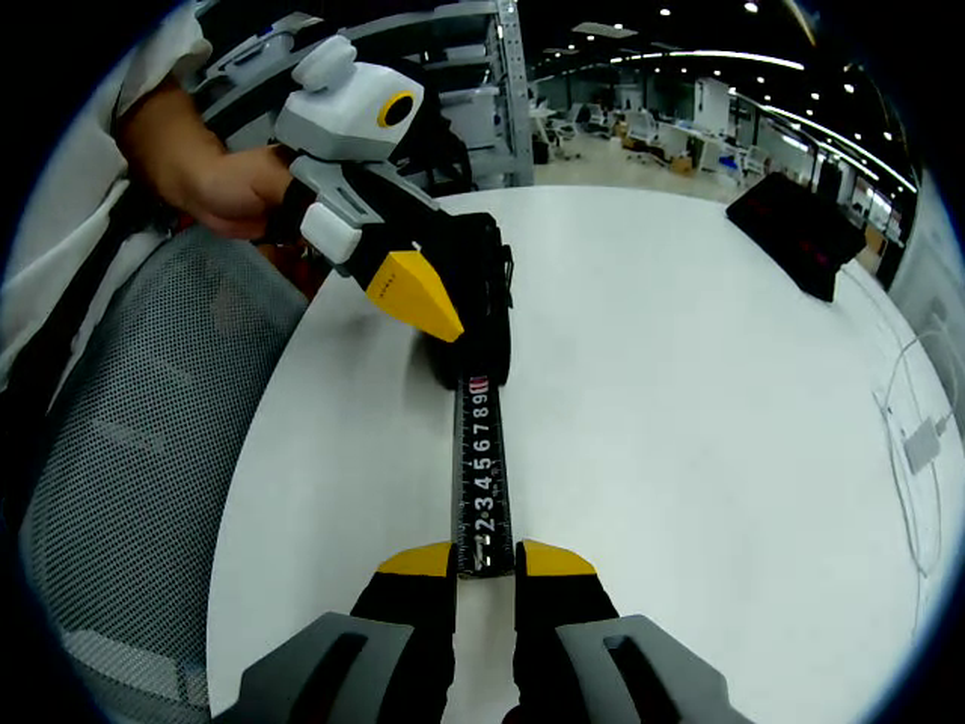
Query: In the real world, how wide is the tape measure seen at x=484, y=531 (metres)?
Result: The width across the tape measure seen at x=484, y=531 works out to 0.022 m.
